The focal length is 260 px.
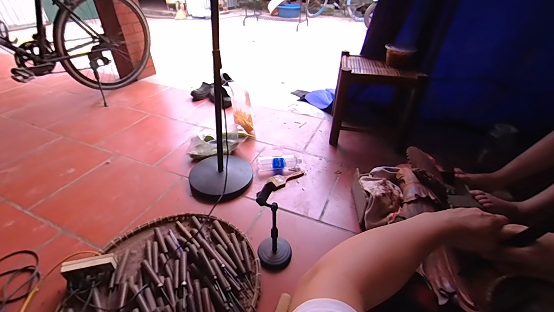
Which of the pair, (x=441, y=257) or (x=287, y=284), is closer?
(x=441, y=257)

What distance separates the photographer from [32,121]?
1.574 metres

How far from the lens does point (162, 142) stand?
140.4 centimetres

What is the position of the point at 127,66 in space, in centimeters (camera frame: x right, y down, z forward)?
(-116.6, -69.9, 203.1)

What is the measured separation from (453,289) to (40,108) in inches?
90.76

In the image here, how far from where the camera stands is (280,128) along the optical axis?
154.6cm

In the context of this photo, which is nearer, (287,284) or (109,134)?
(287,284)

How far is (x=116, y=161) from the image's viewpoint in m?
1.241

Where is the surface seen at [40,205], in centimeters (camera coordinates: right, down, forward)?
(-92.4, 19.3, 101.9)

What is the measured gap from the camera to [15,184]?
3.654 ft

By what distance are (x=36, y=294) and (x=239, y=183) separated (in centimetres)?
68.7

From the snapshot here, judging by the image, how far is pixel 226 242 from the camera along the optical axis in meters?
0.873

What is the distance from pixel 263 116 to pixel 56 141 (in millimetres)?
1128

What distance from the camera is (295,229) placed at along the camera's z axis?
3.046 ft

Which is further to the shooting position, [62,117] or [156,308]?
[62,117]

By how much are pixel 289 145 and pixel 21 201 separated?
1.159 m

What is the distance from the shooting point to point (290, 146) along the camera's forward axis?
138.5 centimetres

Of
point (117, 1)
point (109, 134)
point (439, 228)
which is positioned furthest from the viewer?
point (117, 1)

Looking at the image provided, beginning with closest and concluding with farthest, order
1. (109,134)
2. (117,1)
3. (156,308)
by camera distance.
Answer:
(156,308), (109,134), (117,1)

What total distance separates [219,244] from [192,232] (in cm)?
10.9

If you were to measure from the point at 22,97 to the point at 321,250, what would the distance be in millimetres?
2287

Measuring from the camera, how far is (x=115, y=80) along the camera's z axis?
6.420 ft

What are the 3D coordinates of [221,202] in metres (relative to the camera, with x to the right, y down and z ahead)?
(-0.224, 0.186, 1.048)
